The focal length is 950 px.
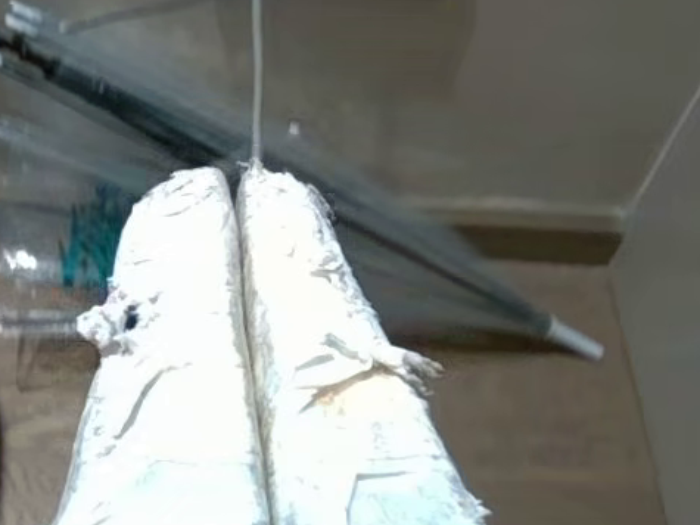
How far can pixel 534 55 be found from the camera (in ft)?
2.60

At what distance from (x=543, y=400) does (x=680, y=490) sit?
13.1 cm

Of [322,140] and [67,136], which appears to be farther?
[322,140]

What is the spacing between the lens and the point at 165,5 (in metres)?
0.72

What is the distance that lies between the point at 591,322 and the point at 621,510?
187 millimetres

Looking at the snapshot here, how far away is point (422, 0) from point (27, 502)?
0.51 metres

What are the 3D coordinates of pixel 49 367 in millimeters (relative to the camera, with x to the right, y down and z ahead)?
(-274, 97, 836)

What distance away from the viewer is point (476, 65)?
798 millimetres

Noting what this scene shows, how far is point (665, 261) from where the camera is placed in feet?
2.87

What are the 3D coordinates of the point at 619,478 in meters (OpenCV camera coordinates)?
(0.220, 0.182, 0.864)

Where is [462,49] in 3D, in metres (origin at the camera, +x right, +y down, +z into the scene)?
(0.084, -0.168, 0.786)

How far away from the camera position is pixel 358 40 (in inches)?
30.30

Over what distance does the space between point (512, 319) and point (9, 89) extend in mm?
480

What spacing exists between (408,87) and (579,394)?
31.7cm

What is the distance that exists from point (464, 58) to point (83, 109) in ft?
1.01

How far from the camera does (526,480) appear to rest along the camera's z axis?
850 millimetres

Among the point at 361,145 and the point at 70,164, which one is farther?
the point at 361,145

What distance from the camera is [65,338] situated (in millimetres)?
863

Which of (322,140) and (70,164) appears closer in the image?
(70,164)

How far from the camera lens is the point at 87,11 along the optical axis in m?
0.72

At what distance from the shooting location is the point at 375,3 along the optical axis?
2.426 feet
